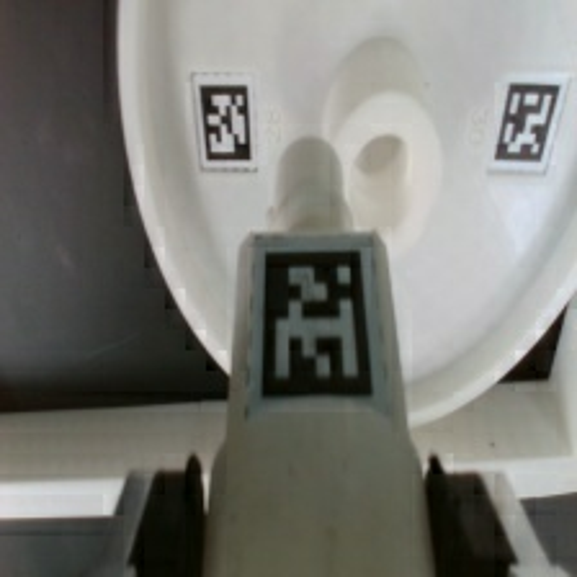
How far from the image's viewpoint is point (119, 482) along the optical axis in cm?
23.3

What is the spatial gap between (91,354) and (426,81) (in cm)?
19.8

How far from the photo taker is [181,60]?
16.8 cm

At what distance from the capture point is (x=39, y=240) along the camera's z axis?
20.9 cm

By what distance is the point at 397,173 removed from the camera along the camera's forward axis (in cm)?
16.8

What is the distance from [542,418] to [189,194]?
0.197 meters

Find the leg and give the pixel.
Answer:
[315,361]

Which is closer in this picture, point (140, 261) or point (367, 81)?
point (367, 81)

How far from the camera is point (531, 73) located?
0.530 ft

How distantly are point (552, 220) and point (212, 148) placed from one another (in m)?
0.155

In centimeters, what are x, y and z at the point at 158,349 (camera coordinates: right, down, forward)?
(-7.7, 2.1, 23.3)

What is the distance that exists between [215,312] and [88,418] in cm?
10.1

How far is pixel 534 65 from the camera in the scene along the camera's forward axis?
0.526 feet

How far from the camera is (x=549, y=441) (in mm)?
216

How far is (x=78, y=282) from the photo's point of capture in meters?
0.218

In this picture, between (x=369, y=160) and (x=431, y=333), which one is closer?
(x=369, y=160)

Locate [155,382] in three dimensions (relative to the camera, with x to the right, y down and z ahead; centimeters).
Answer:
(-8.2, 3.3, 24.4)

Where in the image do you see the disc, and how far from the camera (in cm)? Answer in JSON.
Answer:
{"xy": [233, 233], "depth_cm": 19.8}

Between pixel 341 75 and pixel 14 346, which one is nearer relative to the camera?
pixel 341 75
